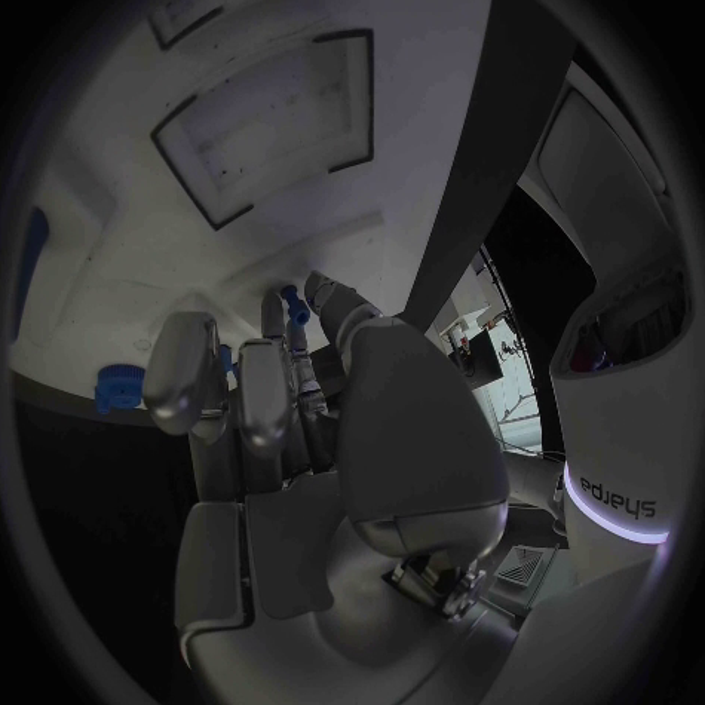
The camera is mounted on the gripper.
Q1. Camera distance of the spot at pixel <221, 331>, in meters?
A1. approx. 0.14 meters

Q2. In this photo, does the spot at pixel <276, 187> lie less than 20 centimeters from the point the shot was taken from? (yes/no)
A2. yes

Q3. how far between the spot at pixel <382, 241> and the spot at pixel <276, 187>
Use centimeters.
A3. approx. 9 centimeters

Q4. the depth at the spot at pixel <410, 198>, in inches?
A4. approx. 4 inches

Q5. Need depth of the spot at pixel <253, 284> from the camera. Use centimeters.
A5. approx. 11 centimeters

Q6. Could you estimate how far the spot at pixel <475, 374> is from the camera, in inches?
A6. approx. 63 inches

